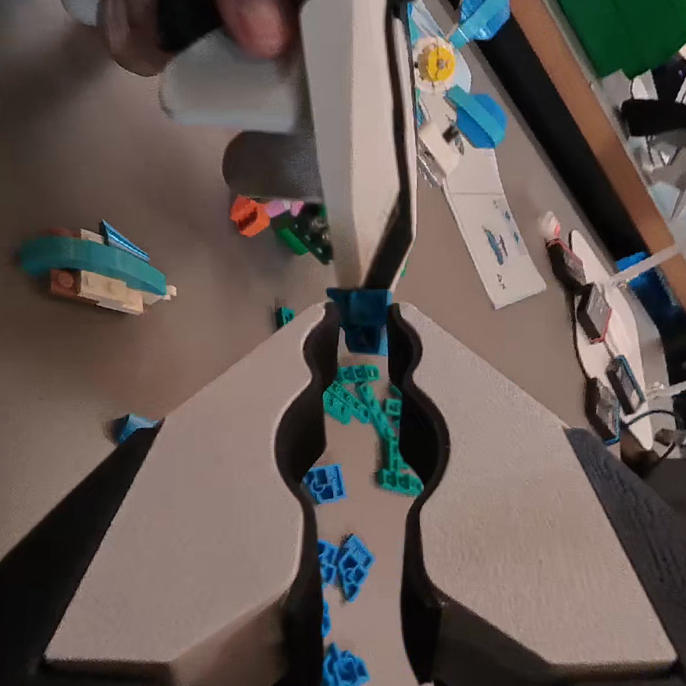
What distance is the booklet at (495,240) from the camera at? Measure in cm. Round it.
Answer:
53 centimetres
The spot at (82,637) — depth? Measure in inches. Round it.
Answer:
3 inches
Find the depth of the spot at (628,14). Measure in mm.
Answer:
718 millimetres
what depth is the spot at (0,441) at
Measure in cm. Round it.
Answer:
18 centimetres
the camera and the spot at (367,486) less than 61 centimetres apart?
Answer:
yes
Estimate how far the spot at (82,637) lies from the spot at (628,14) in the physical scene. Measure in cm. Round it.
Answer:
84 centimetres
